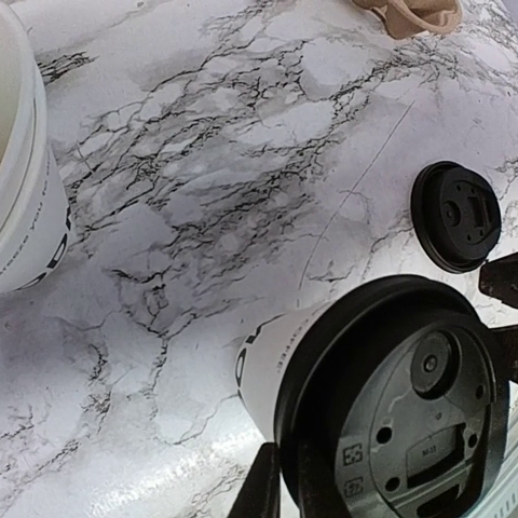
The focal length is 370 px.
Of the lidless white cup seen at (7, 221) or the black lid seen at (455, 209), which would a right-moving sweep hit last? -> the black lid
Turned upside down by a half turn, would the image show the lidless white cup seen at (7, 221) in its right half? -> yes
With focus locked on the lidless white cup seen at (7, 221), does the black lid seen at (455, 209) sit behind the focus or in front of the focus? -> behind the focus
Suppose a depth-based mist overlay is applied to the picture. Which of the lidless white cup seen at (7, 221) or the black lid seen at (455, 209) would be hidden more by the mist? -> the black lid
